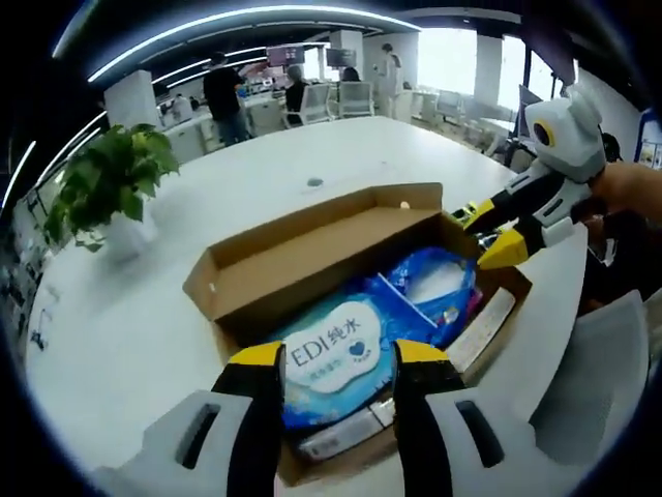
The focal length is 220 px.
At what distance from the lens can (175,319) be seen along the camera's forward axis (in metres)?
0.25

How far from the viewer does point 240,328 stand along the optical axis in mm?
182

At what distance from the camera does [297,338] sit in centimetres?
20.3

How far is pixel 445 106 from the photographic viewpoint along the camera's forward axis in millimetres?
3486

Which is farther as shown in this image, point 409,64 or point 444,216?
point 409,64

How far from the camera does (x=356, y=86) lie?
2397 millimetres

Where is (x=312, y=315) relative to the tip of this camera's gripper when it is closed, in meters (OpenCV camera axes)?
(-0.025, 0.021, 0.094)

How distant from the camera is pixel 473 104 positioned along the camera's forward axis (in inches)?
120.80

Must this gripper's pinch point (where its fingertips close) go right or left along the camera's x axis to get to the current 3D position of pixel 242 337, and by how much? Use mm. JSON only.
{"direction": "left", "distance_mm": 93}

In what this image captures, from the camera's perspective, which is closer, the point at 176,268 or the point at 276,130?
the point at 176,268

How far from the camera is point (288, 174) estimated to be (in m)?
0.54

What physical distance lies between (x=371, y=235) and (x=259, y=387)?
0.21 meters

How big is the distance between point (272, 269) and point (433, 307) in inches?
7.13

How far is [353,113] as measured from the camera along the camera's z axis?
2664 millimetres

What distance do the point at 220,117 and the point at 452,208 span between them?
2.70m

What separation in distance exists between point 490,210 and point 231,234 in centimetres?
41.3

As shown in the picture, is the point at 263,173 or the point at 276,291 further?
the point at 263,173

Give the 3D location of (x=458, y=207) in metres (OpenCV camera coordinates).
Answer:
(0.260, -0.085, 0.420)

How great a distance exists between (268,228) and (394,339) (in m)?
0.23

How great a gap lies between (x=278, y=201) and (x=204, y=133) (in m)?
3.19

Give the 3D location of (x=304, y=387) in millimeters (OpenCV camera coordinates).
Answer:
(-32, 132, 173)

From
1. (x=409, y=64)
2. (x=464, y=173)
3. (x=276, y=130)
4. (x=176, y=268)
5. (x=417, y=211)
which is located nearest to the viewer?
(x=417, y=211)

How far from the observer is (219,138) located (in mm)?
2358

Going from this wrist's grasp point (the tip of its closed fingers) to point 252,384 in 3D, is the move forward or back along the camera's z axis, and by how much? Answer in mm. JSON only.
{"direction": "back", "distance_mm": 62}

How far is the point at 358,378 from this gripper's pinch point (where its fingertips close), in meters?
0.10

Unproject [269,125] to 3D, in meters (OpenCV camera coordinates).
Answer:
(-0.955, -1.651, 2.562)

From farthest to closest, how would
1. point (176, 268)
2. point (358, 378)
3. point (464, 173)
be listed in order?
point (464, 173) → point (176, 268) → point (358, 378)
